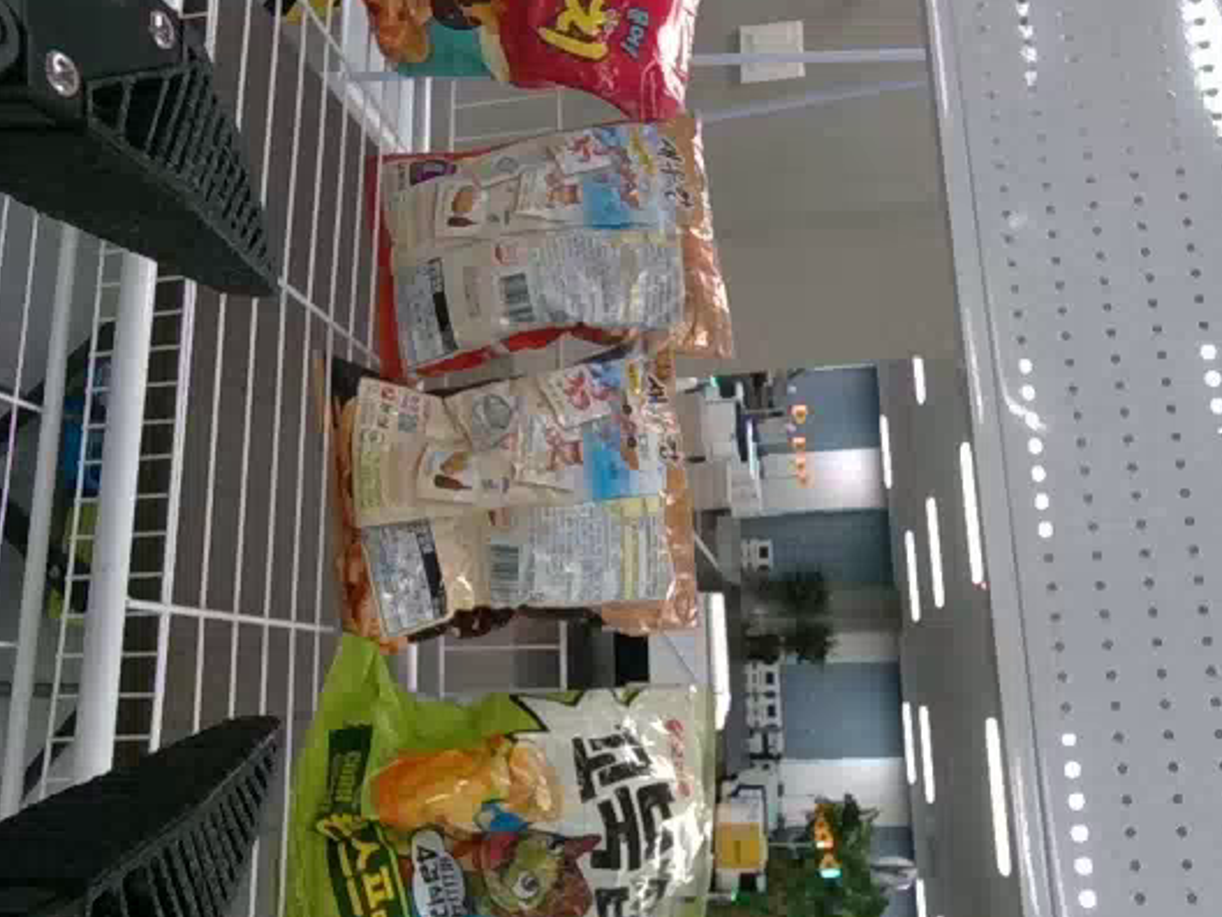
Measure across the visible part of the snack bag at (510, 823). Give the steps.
Actual span ~ 21.7 cm
Opposite edges: (293, 813), (709, 834)
Apparent span = sqrt((709 - 293)**2 + (834 - 813)**2) = 417 px
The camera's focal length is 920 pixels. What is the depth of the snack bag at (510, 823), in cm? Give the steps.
Depth = focal length * actual span / apparent span = 920 * 21.7 / 417 = 47.9 cm
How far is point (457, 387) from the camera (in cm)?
52.2
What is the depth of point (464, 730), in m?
0.48
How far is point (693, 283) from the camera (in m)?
0.53
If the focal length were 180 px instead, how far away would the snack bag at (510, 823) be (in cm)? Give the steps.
Depth = focal length * actual span / apparent span = 180 * 21.7 / 417 = 9.4 cm
